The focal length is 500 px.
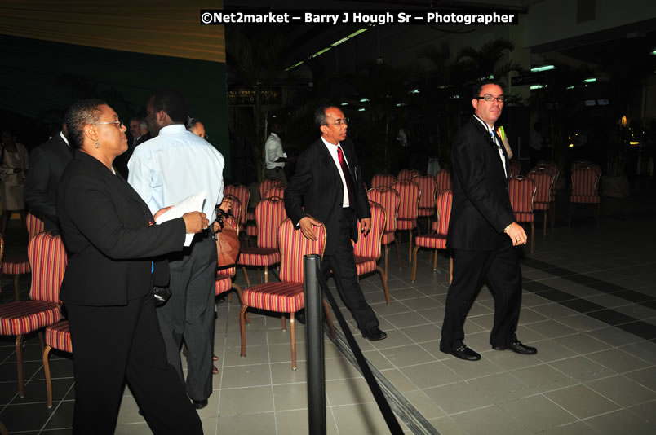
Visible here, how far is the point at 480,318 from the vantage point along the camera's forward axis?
4.28 m

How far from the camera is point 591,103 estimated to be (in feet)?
55.4

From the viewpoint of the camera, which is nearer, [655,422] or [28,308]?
[655,422]

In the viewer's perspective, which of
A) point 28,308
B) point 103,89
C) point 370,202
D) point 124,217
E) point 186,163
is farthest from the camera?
point 103,89

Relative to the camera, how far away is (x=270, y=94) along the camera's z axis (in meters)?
9.58

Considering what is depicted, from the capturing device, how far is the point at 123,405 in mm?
2992

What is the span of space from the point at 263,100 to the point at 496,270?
7.23 metres

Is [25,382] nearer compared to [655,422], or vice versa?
[655,422]

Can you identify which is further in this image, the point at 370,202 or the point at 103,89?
the point at 103,89

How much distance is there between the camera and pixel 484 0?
436 inches

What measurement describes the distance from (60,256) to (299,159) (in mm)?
1717

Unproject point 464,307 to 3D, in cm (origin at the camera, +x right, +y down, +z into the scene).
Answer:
(92, 61, 335)

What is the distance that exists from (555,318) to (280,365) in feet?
7.84

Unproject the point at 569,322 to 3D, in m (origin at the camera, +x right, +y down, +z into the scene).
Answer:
(2.00, 0.87, 4.11)

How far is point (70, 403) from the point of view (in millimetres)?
3008

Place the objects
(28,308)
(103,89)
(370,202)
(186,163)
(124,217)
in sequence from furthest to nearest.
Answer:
1. (103,89)
2. (370,202)
3. (28,308)
4. (186,163)
5. (124,217)

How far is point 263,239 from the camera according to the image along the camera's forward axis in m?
5.06

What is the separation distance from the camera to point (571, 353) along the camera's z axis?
3543 millimetres

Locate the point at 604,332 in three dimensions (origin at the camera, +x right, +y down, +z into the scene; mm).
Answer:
(2168, 906, 3898)

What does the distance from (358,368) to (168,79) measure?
264 inches

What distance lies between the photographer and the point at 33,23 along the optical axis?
7949mm

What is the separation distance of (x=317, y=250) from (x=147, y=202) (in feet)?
4.34

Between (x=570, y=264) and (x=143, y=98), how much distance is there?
22.7 ft
